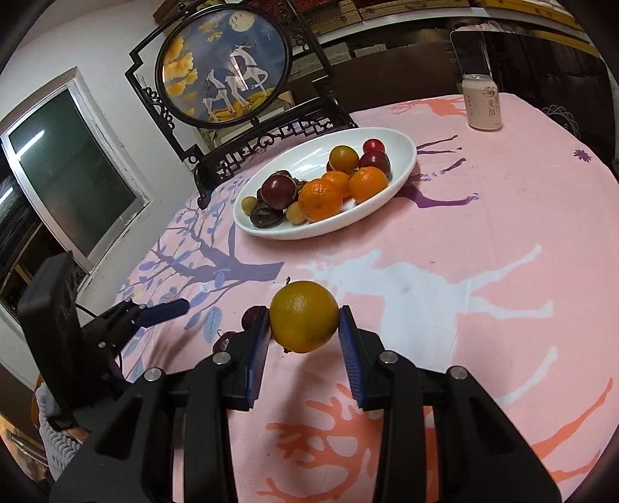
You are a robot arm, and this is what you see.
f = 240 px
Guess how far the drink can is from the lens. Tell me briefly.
It's roughly 8.9 inches from the lens.
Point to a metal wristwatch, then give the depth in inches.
There isn't a metal wristwatch in this view.
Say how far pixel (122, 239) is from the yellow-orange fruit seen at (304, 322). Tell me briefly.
Around 53.8 inches.
